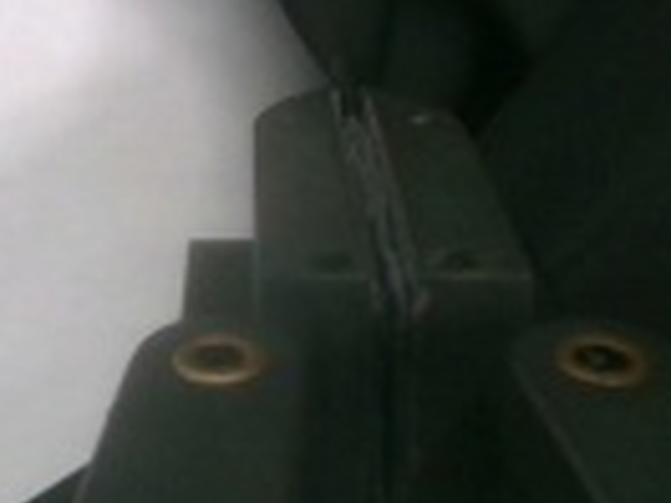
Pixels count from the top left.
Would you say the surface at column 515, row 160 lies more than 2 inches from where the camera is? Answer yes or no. Yes
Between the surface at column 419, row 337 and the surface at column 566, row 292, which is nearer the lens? The surface at column 419, row 337
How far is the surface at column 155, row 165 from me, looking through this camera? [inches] 4.9 inches
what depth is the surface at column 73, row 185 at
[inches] 4.7 inches
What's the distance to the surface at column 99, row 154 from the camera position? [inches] 4.8 inches
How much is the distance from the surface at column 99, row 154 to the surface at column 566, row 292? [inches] 2.1 inches
